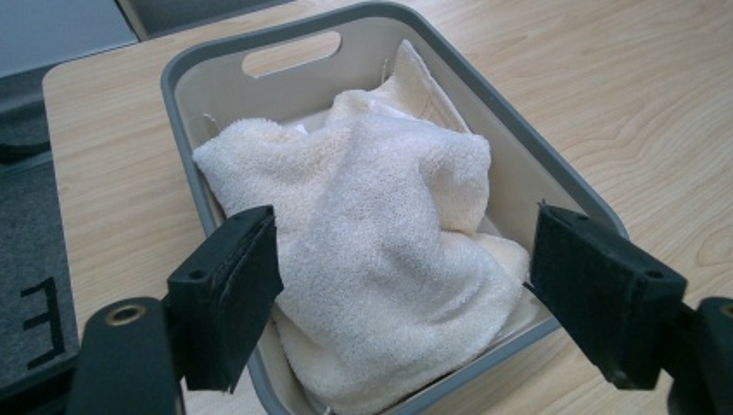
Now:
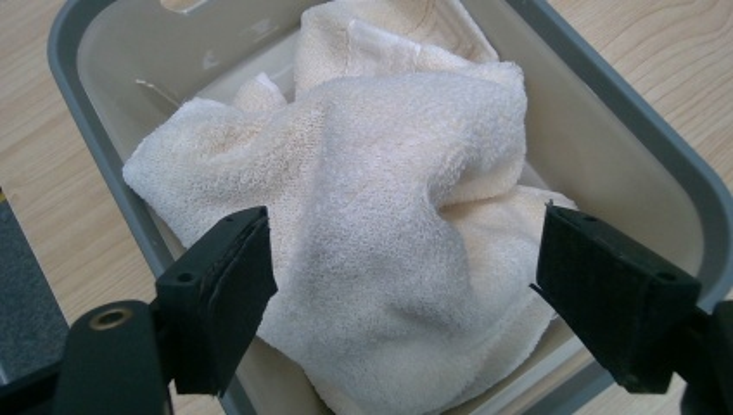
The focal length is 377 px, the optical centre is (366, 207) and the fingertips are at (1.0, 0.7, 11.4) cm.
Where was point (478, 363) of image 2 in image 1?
[439, 336]
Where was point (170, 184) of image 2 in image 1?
[235, 155]
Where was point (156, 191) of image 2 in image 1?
[222, 160]
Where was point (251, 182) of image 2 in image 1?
[294, 162]
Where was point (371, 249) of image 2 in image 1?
[375, 197]
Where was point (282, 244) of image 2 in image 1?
[304, 213]
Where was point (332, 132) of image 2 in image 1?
[358, 136]
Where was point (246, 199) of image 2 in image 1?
[286, 176]
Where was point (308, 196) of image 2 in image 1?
[330, 181]
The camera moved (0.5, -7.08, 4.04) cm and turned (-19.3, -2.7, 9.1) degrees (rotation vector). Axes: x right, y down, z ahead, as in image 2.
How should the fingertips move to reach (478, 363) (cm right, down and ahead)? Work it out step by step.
In image 1: (439, 336)
Lens distortion: small
Without the rotation = (439, 336) rotated by (19.3, 2.7, -9.1) degrees = (463, 192)
Shift in y = 192 - 363 = -171 px
Pixels from centre = 192 - 207 = -15 px
Depth = (focal length · move down - pixels from centre · move ahead) / shift = (377 · (-7.08) - (-15) · 4.04) / (-171) = (-2669.16 - (-60.6)) / (-171) = -2608.56 / (-171) = 15.3 cm
Right of the camera = (x - centre x) · depth / focal length = (478 - 366) · 15.3 / 377 = 4.5 cm
Down from the camera = (y - centre y) · depth / focal length = (363 - 207) · 15.3 / 377 = 6.3 cm
From the fingertips = (right, down, depth) - fingertips = (4.5, 6.3, 15.3) - (1.0, 0.7, 11.4) = (3.5, 5.6, 3.9) cm
Would the fingertips close on that exact spot? no
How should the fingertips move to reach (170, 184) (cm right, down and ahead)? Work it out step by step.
In image 1: (235, 155)
Lens distortion: small
Without the rotation = (235, 155) rotated by (19.3, 2.7, -9.1) degrees = (225, 40)
Shift in y = 40 - 184 = -144 px
Pixels from centre = 40 - 207 = -167 px
Depth = (focal length · move down - pixels from centre · move ahead) / shift = (377 · (-7.08) - (-167) · 4.04) / (-144) = (-2669.16 - (-674.68)) / (-144) = -1994.48 / (-144) = 13.9 cm
Right of the camera = (x - centre x) · depth / focal length = (170 - 366) · 13.9 / 377 = -7.2 cm
Down from the camera = (y - centre y) · depth / focal length = (184 - 207) · 13.9 / 377 = -0.8 cm
From the fingertips = (right, down, depth) - fingertips = (-7.2, -0.8, 13.9) - (1.0, 0.7, 11.4) = (-8.2, -1.5, 2.5) cm
Would the fingertips close on that exact spot? no
